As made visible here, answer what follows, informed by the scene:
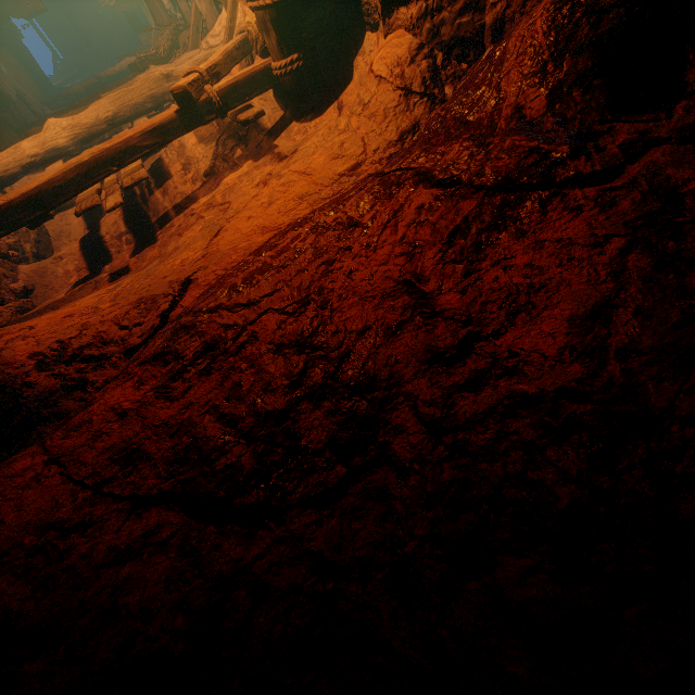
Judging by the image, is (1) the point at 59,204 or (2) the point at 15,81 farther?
(2) the point at 15,81

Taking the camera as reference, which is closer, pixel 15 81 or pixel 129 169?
pixel 129 169

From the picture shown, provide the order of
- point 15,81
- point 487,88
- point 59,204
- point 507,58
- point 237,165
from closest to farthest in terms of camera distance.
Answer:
1. point 507,58
2. point 487,88
3. point 59,204
4. point 237,165
5. point 15,81

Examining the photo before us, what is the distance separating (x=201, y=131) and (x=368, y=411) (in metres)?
5.01

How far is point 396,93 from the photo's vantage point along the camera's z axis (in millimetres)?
2611

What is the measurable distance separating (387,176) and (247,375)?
1533mm

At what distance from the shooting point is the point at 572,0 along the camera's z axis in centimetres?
171

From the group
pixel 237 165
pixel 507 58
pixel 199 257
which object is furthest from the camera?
pixel 237 165

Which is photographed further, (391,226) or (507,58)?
(507,58)

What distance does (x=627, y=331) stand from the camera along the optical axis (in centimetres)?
108

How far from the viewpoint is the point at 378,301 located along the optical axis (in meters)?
1.61

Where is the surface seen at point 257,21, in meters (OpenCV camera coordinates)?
(-0.81, -2.96, 3.15)

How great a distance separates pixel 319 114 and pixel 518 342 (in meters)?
3.50

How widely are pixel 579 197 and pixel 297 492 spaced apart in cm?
164

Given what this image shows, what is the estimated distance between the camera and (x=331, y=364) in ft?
4.86

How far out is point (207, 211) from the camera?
329 centimetres

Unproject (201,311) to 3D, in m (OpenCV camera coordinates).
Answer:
(-0.75, -0.19, 1.79)

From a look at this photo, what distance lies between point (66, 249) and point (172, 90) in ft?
8.99

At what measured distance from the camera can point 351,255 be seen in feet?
5.98

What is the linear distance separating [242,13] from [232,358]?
198 inches

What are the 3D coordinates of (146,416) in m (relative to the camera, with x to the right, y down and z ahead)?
(-0.83, 0.29, 1.44)

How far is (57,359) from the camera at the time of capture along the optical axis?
1.99m

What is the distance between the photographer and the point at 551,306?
124 centimetres
